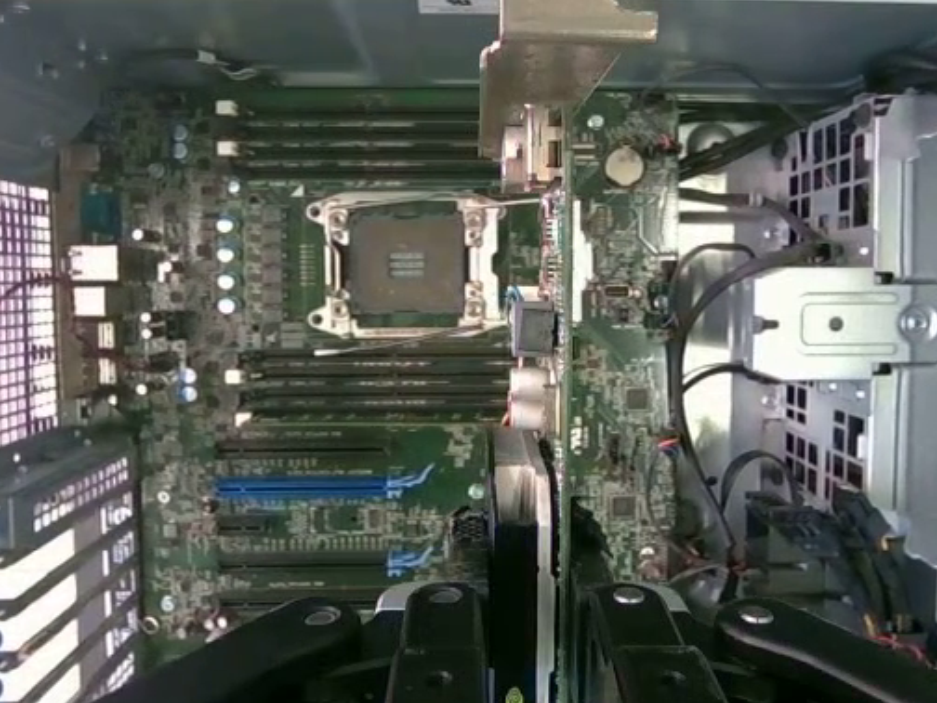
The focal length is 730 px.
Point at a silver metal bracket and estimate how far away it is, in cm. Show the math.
Position in the image: (826, 322)
Opposite edges: (849, 268), (849, 378)
Size in the image = 378 − 268 = 110 px
True size ≈ 4.7 cm
Depth = focal length × true size ÷ size in the image = 730 × 4.7 ÷ 110 = 31.2 cm
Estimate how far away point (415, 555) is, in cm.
38.2
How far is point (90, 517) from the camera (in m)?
0.335
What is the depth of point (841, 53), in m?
0.317
